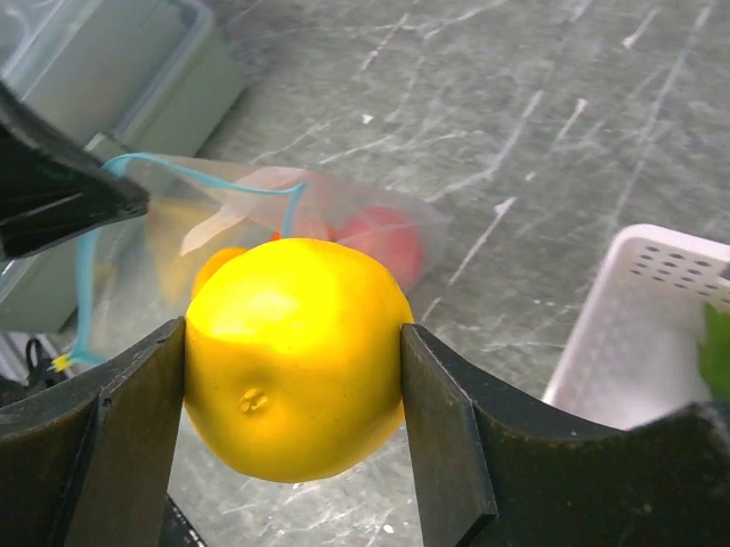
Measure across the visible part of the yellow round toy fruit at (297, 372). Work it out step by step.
Actual size ~ 6.9 cm
Edges: (293, 481), (302, 239)
Apparent size = sqrt((302 - 293)**2 + (481 - 239)**2) = 242 px
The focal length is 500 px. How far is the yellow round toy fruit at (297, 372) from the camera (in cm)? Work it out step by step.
Depth = focal length * actual size / apparent size = 500 * 6.9 / 242 = 14.3 cm
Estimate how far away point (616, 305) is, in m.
0.391
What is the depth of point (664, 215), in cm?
39.9
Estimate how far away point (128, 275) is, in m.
0.594
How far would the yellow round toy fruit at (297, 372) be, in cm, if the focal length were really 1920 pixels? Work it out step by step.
Depth = focal length * actual size / apparent size = 1920 * 6.9 / 242 = 54.7 cm
